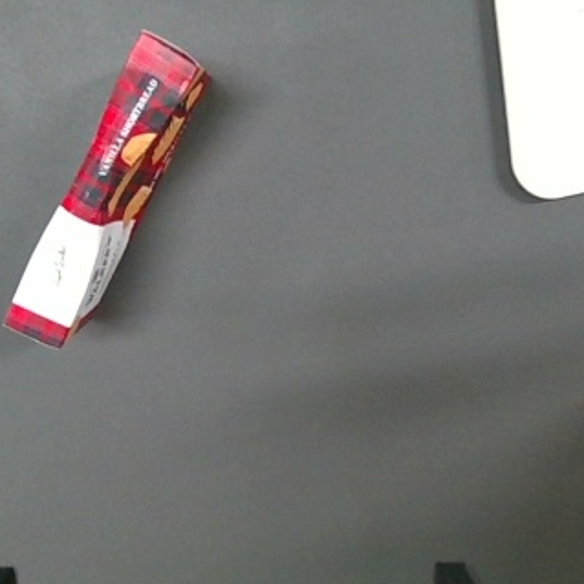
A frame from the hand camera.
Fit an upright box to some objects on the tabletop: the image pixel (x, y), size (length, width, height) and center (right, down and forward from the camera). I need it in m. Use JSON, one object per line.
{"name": "red snack box", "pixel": [75, 257], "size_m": [0.213, 0.052, 0.089], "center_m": [-0.128, -0.069, 0.506]}

